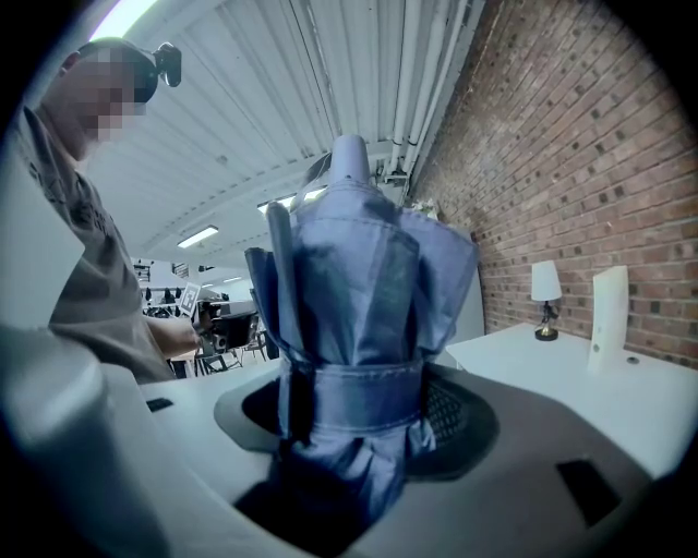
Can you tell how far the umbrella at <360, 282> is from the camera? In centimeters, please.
About 7.3 cm from the camera.
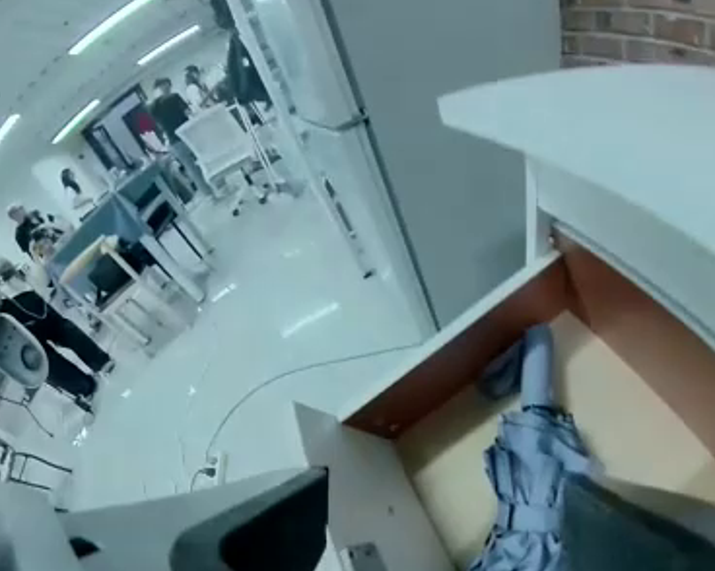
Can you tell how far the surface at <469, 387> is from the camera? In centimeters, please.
About 29.1 cm from the camera.
